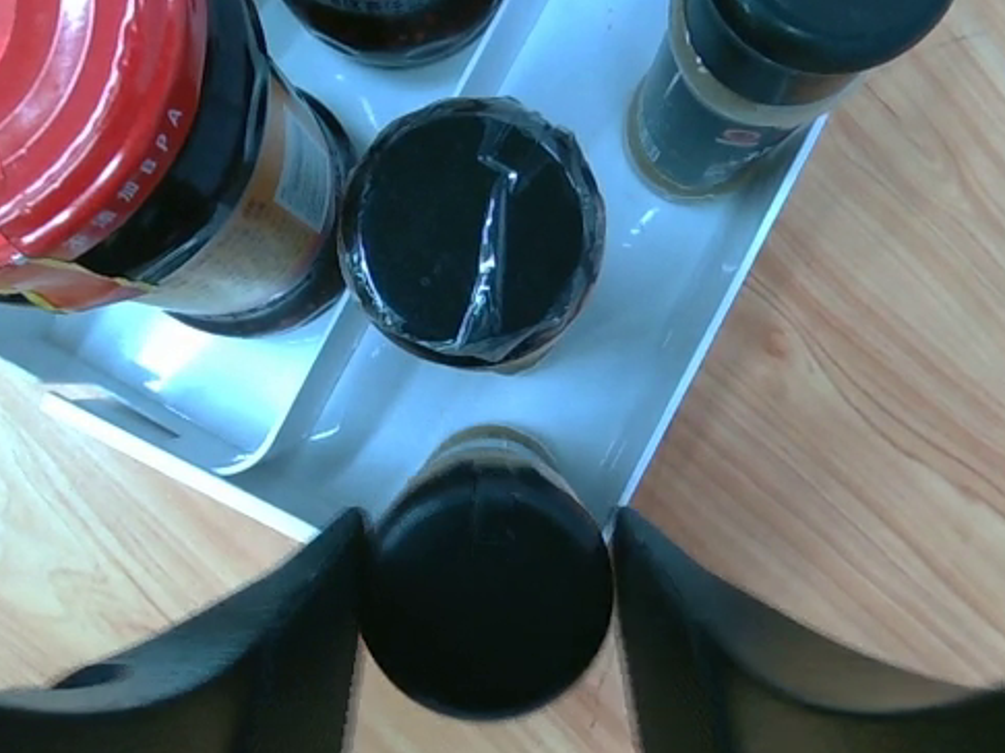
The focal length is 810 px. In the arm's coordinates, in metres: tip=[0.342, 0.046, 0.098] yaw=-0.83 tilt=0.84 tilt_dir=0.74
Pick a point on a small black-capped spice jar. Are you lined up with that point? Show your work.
Small black-capped spice jar: pixel (484, 588)
Going straight down, the gripper lands at: (491, 532)
Error right in the image: about -0.001 m
Error up in the image: about -0.004 m
Image right, in the arm's axes = (cos(yaw), sin(yaw)) = (cos(-0.83), sin(-0.83)) = (0.675, -0.738)
Image up, in the arm's axes = (-sin(yaw), cos(yaw)) = (0.738, 0.675)
Move = error right * image right + error up * image up = -0.001 * (0.675, -0.738) + (-0.004) * (0.738, 0.675) = (-0.004, -0.002) m
Target = tip + move = (0.342, 0.046) + (-0.004, -0.002) = (0.338, 0.044) m
Length of the move = sqrt((-0.004)^2 + (-0.002)^2) = 0.004 m
Lined up (within 0.02 m)? 0.004 < 0.02, so yes
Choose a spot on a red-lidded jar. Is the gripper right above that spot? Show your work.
Red-lidded jar: pixel (21, 96)
Going straight down, the gripper lands at: (491, 532)
Error right in the image: about -0.052 m
Error up in the image: about 0.059 m
Image right, in the arm's axes = (cos(yaw), sin(yaw)) = (cos(-0.83), sin(-0.83)) = (0.675, -0.738)
Image up, in the arm's axes = (-sin(yaw), cos(yaw)) = (0.738, 0.675)
Move = error right * image right + error up * image up = -0.052 * (0.675, -0.738) + 0.059 * (0.738, 0.675) = (0.008, 0.078) m
Target = tip + move = (0.342, 0.046) + (0.008, 0.078) = (0.350, 0.124) m
Length of the move = sqrt(0.008^2 + 0.078^2) = 0.078 m
Lined up (within 0.02 m)? 0.078 >= 0.02, so no
